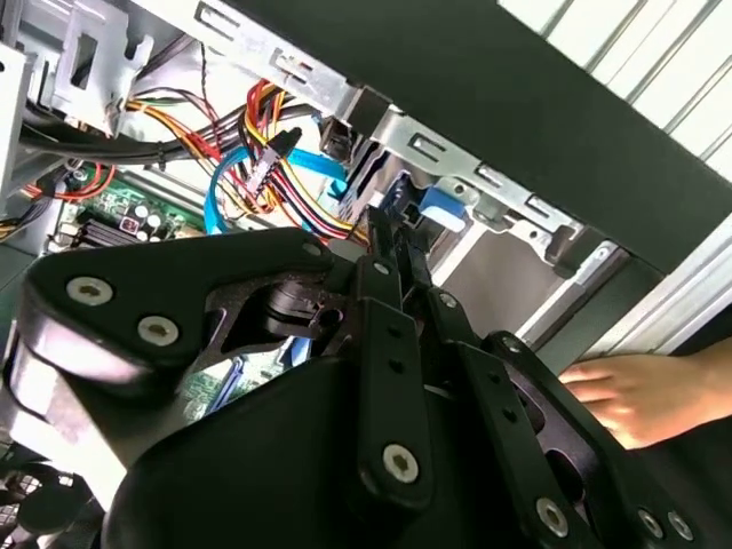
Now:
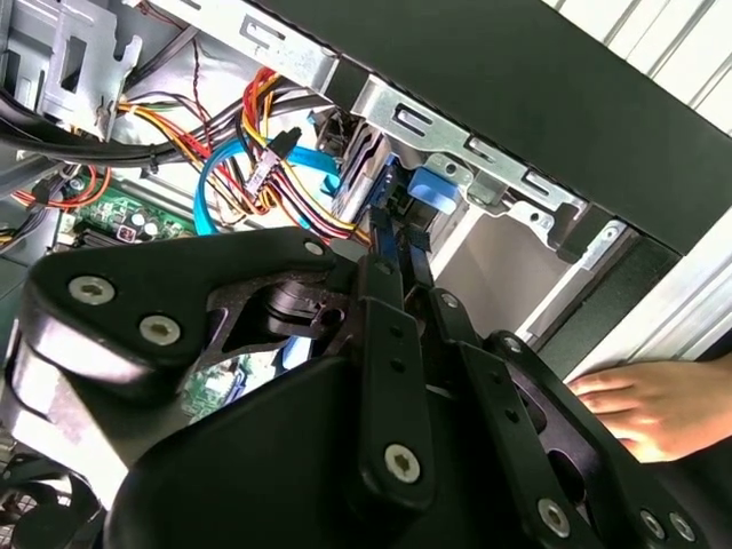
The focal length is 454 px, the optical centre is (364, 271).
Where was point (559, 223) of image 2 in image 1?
[556, 241]
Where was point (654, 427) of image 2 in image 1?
[630, 415]
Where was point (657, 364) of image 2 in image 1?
[634, 357]
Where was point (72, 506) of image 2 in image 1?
[73, 486]
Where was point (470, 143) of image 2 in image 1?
[480, 170]
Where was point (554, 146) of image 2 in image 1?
[556, 176]
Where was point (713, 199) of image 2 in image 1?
[696, 226]
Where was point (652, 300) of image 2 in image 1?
hidden
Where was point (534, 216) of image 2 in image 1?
[533, 234]
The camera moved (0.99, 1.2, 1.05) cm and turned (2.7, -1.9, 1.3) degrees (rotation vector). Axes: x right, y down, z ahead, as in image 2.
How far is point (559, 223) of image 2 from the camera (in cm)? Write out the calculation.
Same point in image 1: (556, 241)
Lens distortion: small
Without the rotation = (556, 241) rotated by (-2.7, 1.9, -1.3) degrees = (573, 258)
Disparity in y = 258 - 223 = 35 px
Pixels from centre = 258 - 271 = -13 px
Depth = (focal length * move down - pixels from centre * move ahead) / disparity = (454 * 1.2 - (-13) * 1.05) / 35 = (544.8 - (-13.65)) / 35 = 558.45 / 35 = 16.0 cm
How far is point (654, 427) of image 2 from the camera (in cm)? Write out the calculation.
Same point in image 1: (630, 415)
Lens distortion: small
Without the rotation = (630, 415) rotated by (-2.7, 1.9, -1.3) degrees = (659, 436)
Disparity in y = 436 - 427 = 9 px, too small to triangulate
Estimated depth: about 37.7 cm
